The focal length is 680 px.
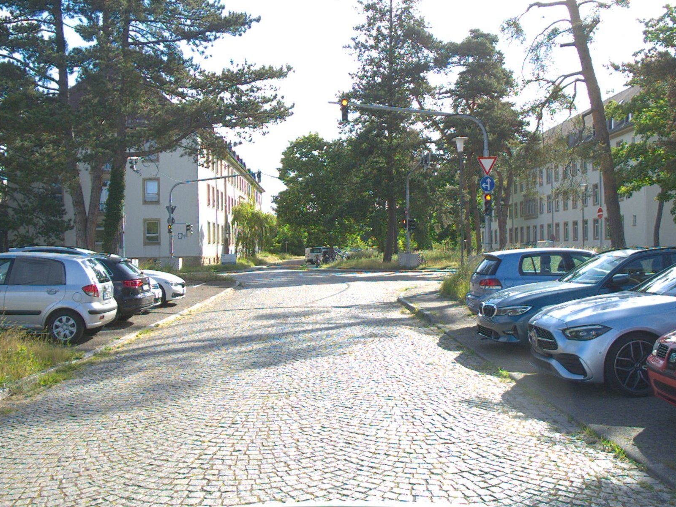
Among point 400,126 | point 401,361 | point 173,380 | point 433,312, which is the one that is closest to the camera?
point 173,380

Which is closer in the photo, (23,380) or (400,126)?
(23,380)

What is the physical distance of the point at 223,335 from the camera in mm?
12392

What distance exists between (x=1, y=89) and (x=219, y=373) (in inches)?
1046

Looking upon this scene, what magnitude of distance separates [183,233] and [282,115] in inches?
1211

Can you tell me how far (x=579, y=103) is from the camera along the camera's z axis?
31588 mm

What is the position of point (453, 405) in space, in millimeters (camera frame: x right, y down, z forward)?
(1138, 1430, 6746)

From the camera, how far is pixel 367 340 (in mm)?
11414

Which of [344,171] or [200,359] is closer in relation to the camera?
[200,359]

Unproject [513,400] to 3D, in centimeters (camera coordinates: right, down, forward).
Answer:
(185, 149, 724)

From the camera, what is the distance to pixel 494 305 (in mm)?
10346

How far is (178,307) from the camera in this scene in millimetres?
19402

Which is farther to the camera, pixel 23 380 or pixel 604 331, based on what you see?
pixel 23 380

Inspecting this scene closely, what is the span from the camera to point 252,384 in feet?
25.5

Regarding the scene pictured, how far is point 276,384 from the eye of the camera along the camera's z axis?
770 centimetres

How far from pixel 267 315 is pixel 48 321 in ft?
18.3

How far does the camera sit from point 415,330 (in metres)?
13.2

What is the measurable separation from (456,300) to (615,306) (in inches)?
439

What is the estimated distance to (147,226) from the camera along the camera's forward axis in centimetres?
6048

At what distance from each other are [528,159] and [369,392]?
83.0ft

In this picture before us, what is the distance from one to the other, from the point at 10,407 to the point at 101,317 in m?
4.75

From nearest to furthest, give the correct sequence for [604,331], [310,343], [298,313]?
[604,331] → [310,343] → [298,313]

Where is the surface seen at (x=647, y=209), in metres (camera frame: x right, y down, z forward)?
(27.81, -3.73, 61.50)
